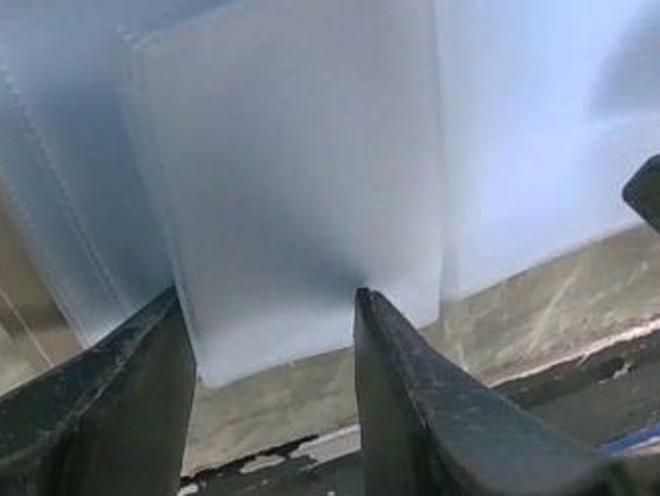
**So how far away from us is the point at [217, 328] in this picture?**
around 14.9 centimetres

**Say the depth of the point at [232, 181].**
around 12.7 centimetres

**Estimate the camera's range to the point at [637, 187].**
around 14.0 centimetres

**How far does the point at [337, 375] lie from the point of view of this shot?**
around 19.3 centimetres

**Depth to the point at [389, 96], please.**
around 12.7 centimetres

